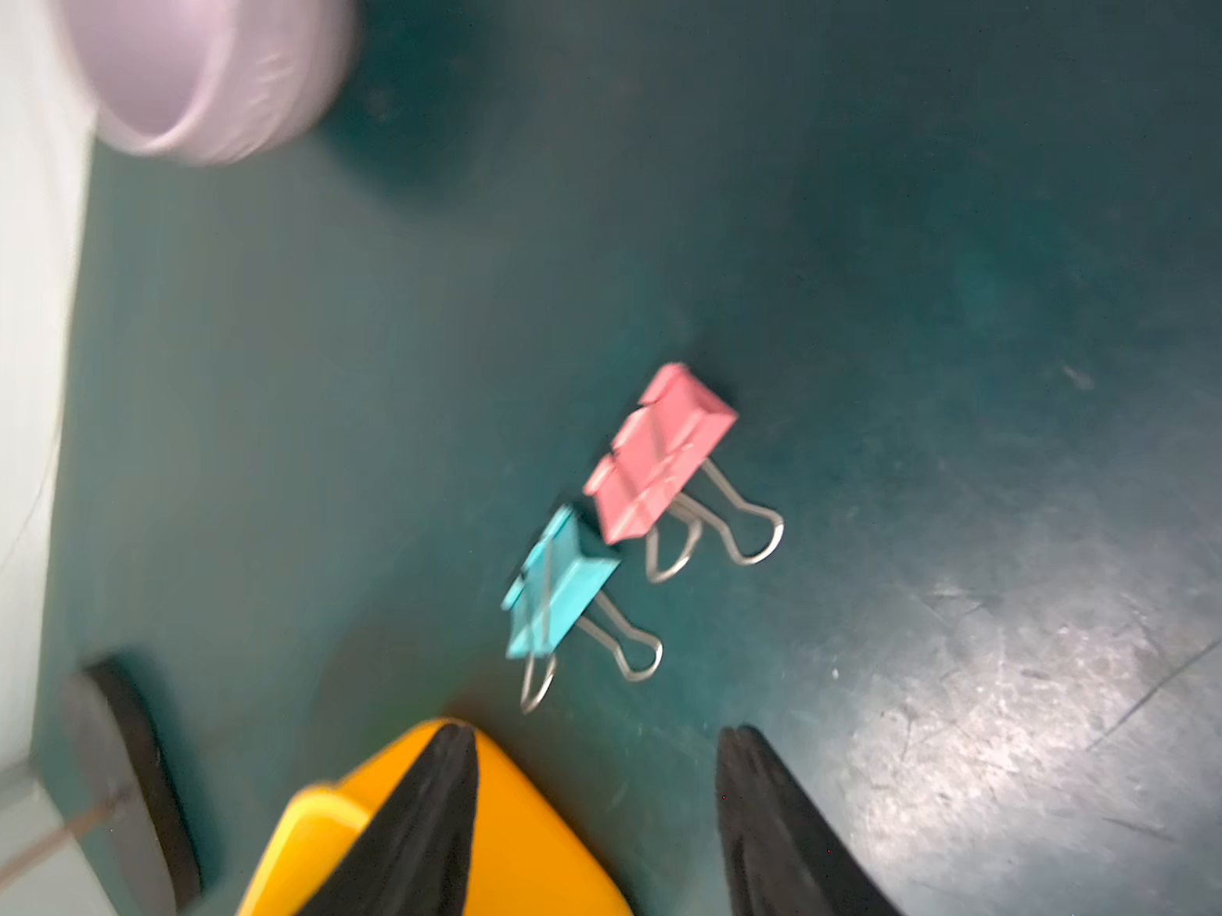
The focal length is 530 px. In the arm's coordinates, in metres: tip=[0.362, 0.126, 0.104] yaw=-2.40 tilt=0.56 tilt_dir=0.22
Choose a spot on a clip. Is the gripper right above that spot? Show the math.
Clip: at (665, 441)
Spot straight below the gripper: (720, 568)
Gap right in the image ≈ -0.017 m
Gap up in the image ≈ 0.042 m
Image right, in the arm's axes = (cos(yaw), sin(yaw)) = (cos(-2.40), sin(-2.40)) = (-0.737, -0.675)
Image up, in the arm's axes = (-sin(yaw), cos(yaw)) = (0.675, -0.737)
Move = gap right · image right + gap up · image up = -0.017 · (-0.737, -0.675) + 0.042 · (0.675, -0.737) = (0.041, -0.019) m
Goal = tip + move = (0.362, 0.126) + (0.041, -0.019) = (0.403, 0.107) m
Distance to move = √(0.041² + (-0.019)²) = 0.045 m
Lined up (within 0.02 m)? 0.045 ≥ 0.02, so no
